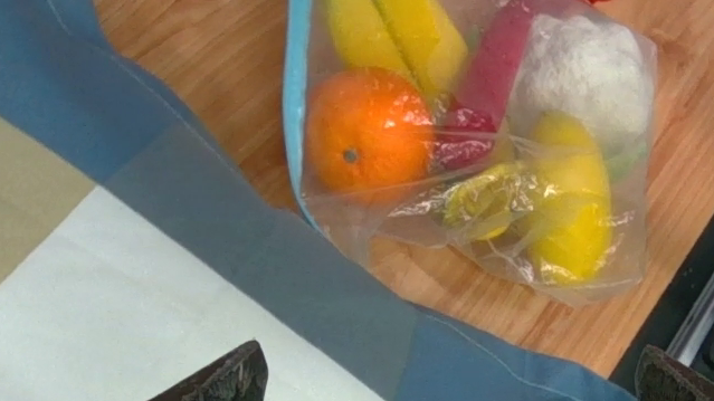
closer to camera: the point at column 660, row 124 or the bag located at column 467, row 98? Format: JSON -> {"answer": "bag located at column 467, row 98"}
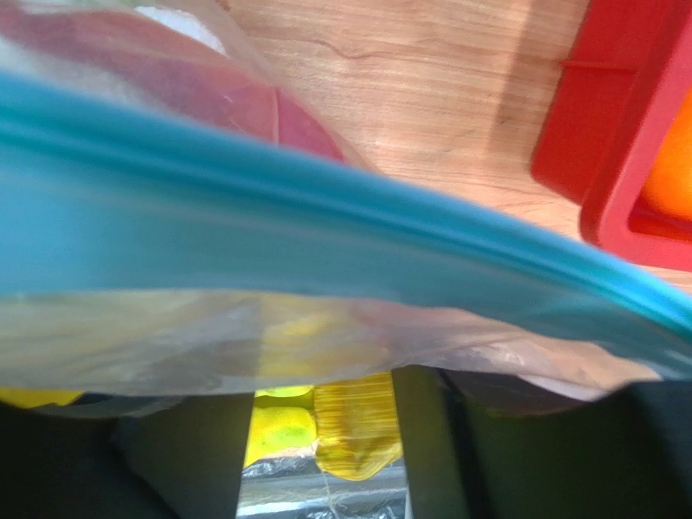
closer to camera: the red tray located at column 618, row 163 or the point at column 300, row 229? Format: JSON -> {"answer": "point at column 300, row 229"}
